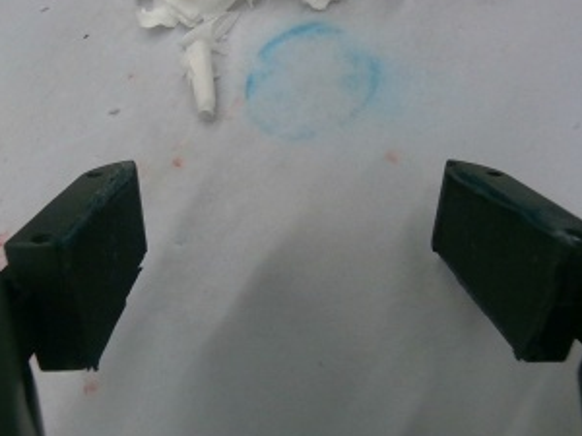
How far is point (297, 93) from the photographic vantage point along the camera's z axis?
0.141 meters

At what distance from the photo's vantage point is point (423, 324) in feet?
0.339

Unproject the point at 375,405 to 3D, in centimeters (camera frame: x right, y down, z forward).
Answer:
(1.9, 4.4, 9.9)

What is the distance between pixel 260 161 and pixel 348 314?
0.182ft

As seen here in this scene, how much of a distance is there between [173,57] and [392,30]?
0.085 metres

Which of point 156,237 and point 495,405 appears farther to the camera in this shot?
point 156,237

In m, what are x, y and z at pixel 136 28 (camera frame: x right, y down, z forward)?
(-0.068, -0.084, 0.181)

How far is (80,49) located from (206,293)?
13.9cm

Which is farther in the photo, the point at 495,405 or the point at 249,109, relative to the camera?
the point at 249,109

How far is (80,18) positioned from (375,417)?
0.211 m

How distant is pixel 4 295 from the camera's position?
66mm

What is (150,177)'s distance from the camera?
0.475ft

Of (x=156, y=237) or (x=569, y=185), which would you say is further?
(x=156, y=237)

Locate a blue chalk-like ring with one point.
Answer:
(313,78)

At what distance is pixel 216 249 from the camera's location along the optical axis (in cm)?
12.7

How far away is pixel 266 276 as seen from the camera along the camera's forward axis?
119 millimetres

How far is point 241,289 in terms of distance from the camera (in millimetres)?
119

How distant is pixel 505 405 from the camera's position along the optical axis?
0.304 ft
